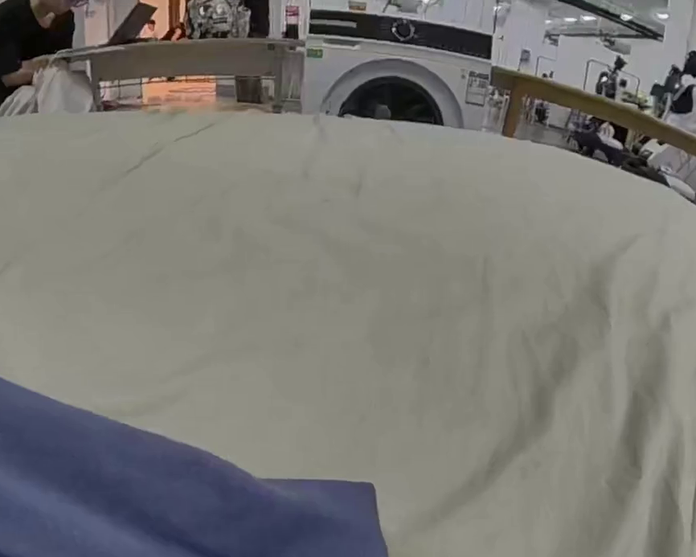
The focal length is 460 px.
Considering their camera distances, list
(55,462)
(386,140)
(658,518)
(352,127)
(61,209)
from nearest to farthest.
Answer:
(55,462), (658,518), (61,209), (386,140), (352,127)

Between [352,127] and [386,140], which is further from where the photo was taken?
[352,127]

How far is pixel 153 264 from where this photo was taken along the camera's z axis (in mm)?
271

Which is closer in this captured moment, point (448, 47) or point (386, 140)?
point (386, 140)

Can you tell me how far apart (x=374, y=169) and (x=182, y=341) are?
1.145ft

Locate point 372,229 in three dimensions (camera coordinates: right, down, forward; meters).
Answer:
(0.019, -0.038, 0.353)

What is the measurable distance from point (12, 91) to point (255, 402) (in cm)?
192.7

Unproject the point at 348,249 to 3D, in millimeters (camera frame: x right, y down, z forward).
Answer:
(1, -20, 319)

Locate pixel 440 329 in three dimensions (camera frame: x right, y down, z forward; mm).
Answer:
(51, 27, 249)

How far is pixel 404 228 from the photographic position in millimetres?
364

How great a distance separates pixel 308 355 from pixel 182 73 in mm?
1626

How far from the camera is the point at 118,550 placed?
101 millimetres

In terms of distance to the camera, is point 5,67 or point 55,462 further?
point 5,67

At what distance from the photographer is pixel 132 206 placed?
0.350 metres

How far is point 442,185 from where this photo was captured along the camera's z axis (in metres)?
0.485

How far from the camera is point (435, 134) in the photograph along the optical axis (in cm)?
79.8

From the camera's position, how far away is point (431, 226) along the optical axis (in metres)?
0.376

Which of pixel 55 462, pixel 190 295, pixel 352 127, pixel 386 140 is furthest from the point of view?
pixel 352 127

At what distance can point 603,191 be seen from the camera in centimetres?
63.8

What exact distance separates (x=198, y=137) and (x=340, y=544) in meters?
0.599

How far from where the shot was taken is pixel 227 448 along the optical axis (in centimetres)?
16.3

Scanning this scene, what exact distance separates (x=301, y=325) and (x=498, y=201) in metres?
0.314

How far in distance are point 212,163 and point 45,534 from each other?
433 mm
